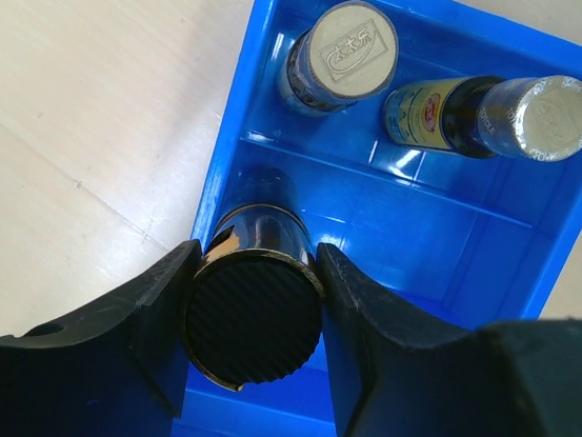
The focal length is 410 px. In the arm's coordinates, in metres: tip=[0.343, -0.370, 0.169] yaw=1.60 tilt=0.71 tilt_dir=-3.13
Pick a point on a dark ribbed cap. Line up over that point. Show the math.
Dark ribbed cap: pixel (251, 320)
Spot straight below the gripper: (259, 248)
Offset right in the image ≈ -0.001 m
Offset up in the image ≈ -0.009 m
Image right, in the arm's axes = (cos(yaw), sin(yaw)) = (cos(1.60), sin(1.60)) = (-0.029, 1.000)
Image up, in the arm's axes = (-sin(yaw), cos(yaw)) = (-1.000, -0.029)
Move = offset right × image right + offset up × image up = -0.001 × (-0.029, 1.000) + (-0.009) × (-1.000, -0.029) = (0.009, -0.001) m
Target = tip + move = (0.343, -0.370) + (0.009, -0.001) = (0.352, -0.371) m
Length of the move = √(0.009² + (-0.001)²) = 0.009 m
Lined up before moving (within 0.02 m)? 0.009 < 0.02, so yes
